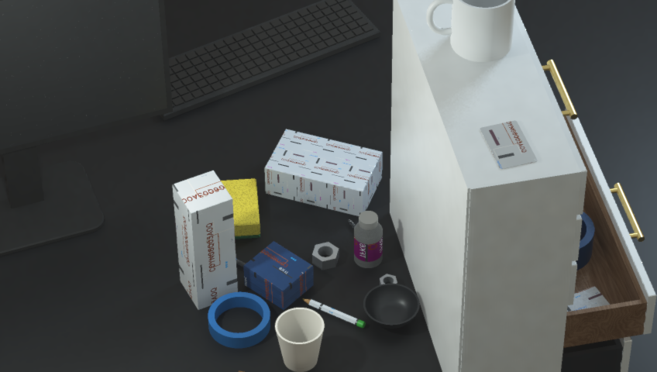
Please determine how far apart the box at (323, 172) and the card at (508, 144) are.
2.0 feet.

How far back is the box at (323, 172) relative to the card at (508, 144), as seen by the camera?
1.8 feet.

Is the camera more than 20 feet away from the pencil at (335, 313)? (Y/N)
N.

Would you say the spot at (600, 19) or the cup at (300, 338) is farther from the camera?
The spot at (600, 19).

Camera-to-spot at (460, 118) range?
9.7 feet.

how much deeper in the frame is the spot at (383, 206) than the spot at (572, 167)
2.0 feet.

